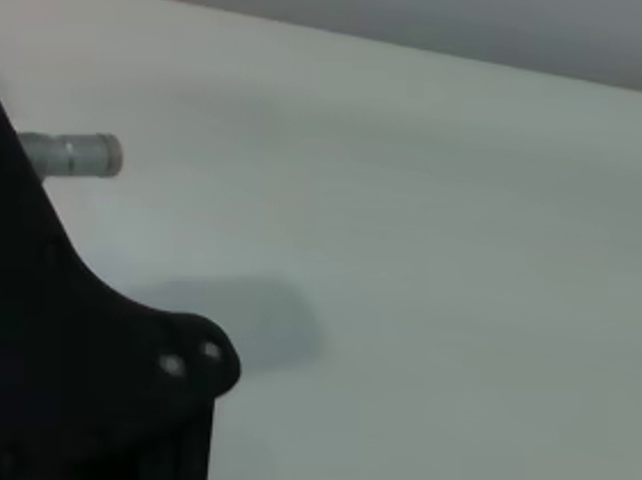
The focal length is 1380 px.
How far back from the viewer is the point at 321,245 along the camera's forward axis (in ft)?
1.75

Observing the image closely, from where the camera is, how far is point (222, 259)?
1.667 feet

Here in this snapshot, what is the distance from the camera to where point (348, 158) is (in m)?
0.60

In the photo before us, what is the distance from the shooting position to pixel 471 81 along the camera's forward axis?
0.72m

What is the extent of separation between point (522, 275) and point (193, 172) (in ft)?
0.45

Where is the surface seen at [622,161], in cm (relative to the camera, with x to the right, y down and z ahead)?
(14.7, -3.9, 67.0)

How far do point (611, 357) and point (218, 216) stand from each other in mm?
158

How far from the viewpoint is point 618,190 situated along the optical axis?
0.64 m

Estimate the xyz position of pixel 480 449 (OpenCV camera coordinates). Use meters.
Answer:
(0.052, 0.068, 0.447)

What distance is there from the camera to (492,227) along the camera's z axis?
0.58m

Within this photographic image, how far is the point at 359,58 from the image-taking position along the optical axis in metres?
0.70

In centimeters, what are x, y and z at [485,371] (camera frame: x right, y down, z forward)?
(5.8, 4.6, 48.5)

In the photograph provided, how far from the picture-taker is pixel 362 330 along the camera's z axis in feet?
1.60

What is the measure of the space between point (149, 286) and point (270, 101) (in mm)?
176

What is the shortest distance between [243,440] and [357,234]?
141 millimetres

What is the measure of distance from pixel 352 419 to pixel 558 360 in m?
0.10

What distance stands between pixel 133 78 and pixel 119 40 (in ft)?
0.16

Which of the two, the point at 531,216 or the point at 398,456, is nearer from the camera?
the point at 398,456

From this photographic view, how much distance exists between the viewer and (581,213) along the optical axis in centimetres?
61.0
